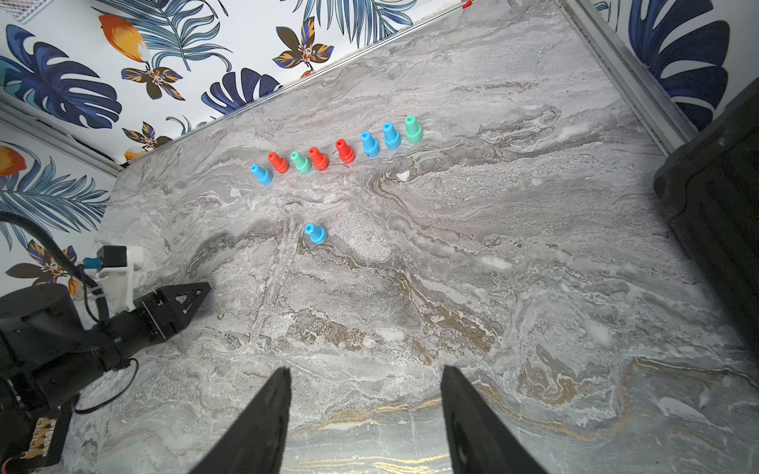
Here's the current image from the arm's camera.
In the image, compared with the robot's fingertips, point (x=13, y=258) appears higher.
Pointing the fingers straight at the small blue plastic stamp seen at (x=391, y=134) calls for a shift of 3.3cm to the right and 2.9cm up.
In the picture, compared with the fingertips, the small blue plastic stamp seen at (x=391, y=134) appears higher.
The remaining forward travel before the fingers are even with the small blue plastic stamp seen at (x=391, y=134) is 37.7cm.
